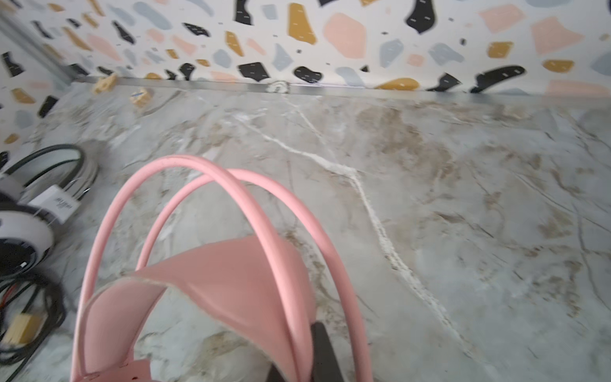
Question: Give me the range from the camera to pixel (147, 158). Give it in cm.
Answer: Roughly 42.2 cm.

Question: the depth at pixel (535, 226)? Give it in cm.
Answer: Roughly 24.1 cm.

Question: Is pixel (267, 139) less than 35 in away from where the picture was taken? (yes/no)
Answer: Yes.

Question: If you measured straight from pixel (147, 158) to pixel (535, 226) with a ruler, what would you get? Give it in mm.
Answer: Roughly 502 mm.

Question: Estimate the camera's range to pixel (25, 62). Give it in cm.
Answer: Roughly 57.9 cm.

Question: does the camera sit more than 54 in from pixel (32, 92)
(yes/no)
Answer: No.

